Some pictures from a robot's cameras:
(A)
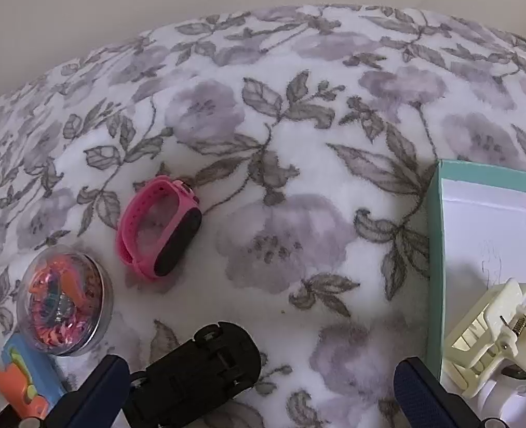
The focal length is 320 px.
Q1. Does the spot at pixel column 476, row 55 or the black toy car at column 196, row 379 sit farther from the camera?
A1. The spot at pixel column 476, row 55 lies farther out.

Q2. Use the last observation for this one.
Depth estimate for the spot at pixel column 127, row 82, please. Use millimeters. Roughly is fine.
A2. Somewhere near 303 mm.

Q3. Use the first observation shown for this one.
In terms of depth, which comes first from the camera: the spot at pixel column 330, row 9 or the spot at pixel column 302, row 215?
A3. The spot at pixel column 302, row 215 is nearer.

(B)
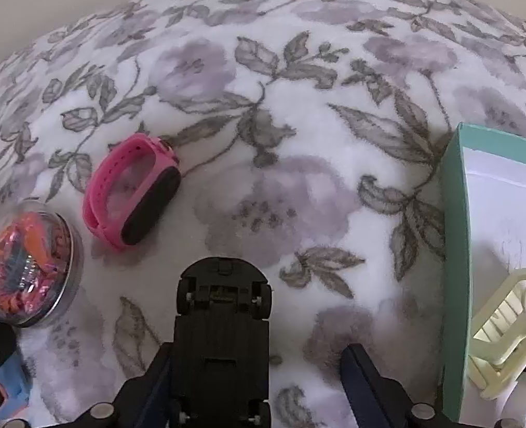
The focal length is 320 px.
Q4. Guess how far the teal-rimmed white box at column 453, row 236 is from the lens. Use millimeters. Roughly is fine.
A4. Depth: 115 mm.

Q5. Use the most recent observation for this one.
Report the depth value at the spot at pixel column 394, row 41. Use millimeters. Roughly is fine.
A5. It's about 200 mm away.

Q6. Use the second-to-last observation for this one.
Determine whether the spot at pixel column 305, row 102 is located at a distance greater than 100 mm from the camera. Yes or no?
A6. yes

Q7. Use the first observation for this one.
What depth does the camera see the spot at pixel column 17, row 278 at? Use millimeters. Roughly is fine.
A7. Approximately 211 mm.

